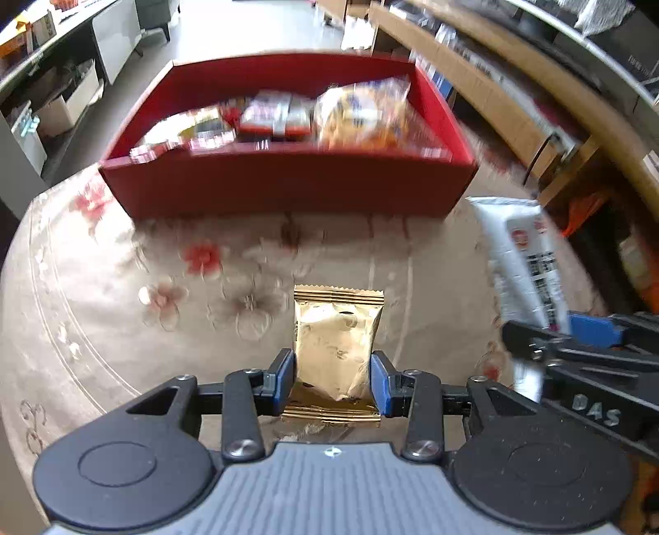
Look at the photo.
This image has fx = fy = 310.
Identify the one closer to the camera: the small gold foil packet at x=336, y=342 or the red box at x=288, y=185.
the small gold foil packet
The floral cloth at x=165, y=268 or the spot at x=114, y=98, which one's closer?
the floral cloth at x=165, y=268
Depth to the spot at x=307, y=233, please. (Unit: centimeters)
23.1 cm
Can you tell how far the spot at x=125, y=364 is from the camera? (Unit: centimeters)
17.4 cm
